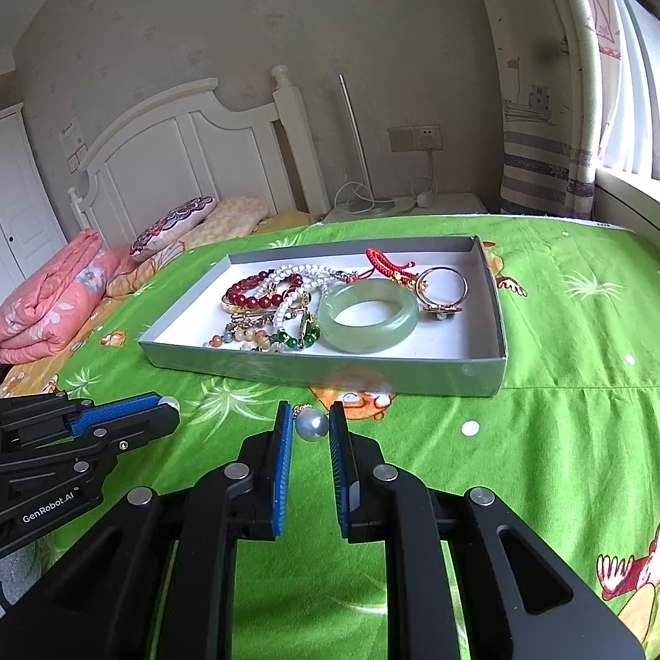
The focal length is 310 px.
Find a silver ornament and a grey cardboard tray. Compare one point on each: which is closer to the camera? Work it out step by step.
Silver ornament: at (311, 425), depth: about 12.1 cm
Grey cardboard tray: at (461, 360), depth: about 15.2 cm
Depths: 12.1 < 15.2
Closer: silver ornament
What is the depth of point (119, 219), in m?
1.40
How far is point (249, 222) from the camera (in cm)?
103.2
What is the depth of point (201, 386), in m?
0.24
